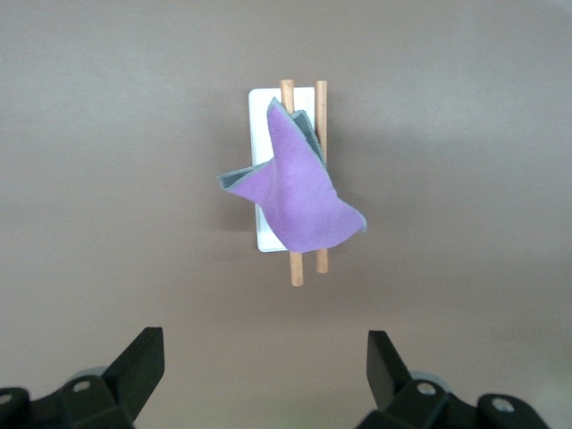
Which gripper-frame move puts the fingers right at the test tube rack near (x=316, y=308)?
I can't spot any test tube rack.
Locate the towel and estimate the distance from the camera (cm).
(x=299, y=191), 39 cm
